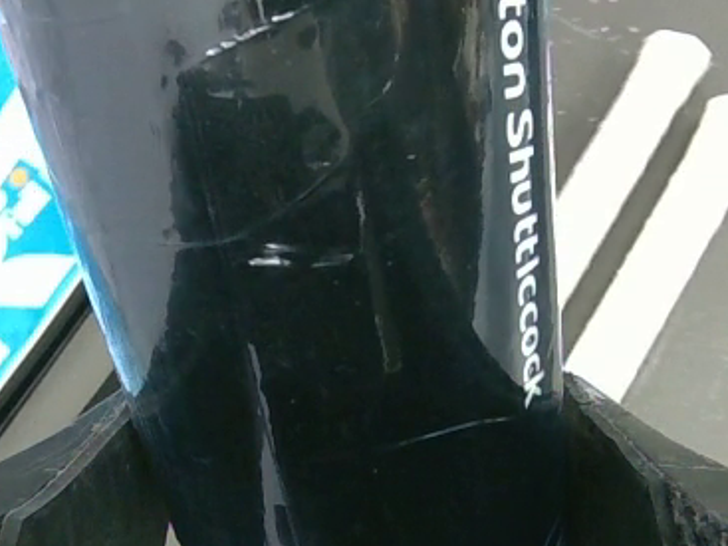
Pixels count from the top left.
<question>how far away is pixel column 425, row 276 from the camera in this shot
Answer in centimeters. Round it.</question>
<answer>Depth: 9 centimeters.</answer>
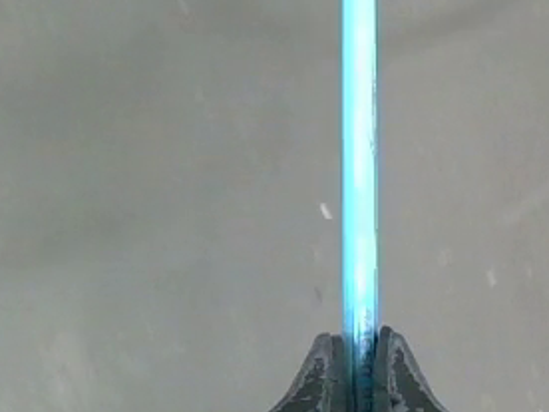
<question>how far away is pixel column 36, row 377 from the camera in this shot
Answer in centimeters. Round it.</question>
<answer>Depth: 25 centimeters.</answer>
